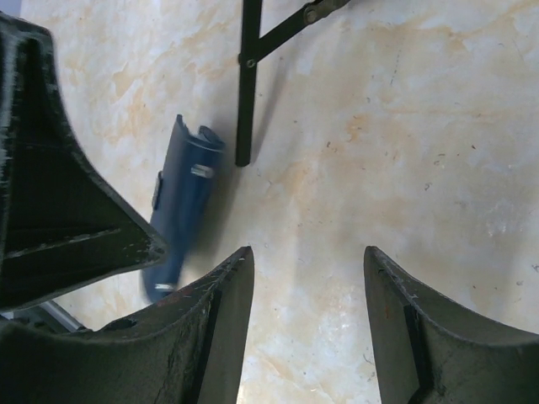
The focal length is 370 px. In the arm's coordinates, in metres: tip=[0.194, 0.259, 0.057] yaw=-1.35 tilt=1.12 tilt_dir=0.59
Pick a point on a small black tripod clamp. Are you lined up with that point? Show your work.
Small black tripod clamp: at (257, 45)
Spot straight below the gripper: (363, 253)
Offset right in the image ≈ -0.057 m
Offset up in the image ≈ 0.121 m
Image right, in the arm's axes = (cos(yaw), sin(yaw)) = (cos(-1.35), sin(-1.35)) = (0.219, -0.976)
Image up, in the arm's axes = (-sin(yaw), cos(yaw)) = (0.976, 0.219)
Move = offset right × image right + offset up × image up = -0.057 × (0.219, -0.976) + 0.121 × (0.976, 0.219) = (0.106, 0.082) m
Target = tip + move = (0.194, 0.259) + (0.106, 0.082) = (0.300, 0.341) m
Distance to move = √(0.106² + 0.082²) = 0.134 m
Lined up (within 0.02 m)? 0.134 ≥ 0.02, so no
